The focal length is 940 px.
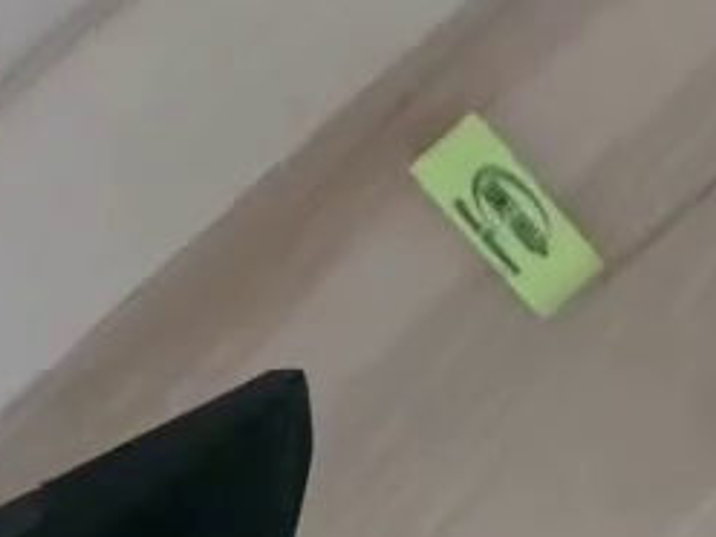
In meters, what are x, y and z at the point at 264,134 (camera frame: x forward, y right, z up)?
(0.203, -0.018, 0.028)

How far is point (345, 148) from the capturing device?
0.205 m

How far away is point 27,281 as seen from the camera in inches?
8.12

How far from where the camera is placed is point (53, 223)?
204 millimetres

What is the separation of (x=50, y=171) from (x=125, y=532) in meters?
0.137

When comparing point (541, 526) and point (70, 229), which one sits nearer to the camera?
point (70, 229)

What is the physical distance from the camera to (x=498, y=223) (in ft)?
0.675

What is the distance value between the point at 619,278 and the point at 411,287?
0.050 m

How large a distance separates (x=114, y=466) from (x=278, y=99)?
125 millimetres

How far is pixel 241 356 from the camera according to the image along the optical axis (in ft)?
0.705

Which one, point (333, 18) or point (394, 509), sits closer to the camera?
point (333, 18)

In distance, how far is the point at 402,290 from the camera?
214 millimetres

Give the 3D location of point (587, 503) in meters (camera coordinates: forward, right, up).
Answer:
(0.235, 0.059, -0.061)

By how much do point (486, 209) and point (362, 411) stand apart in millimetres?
56

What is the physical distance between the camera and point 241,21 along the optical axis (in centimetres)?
19.6

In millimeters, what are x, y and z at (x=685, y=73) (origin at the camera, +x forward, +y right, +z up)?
(207, 76, 46)

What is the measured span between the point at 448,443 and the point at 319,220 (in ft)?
0.206

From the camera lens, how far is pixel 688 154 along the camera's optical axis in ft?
0.697

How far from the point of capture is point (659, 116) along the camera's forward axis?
20.9cm

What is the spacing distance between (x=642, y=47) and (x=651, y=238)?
0.149 feet
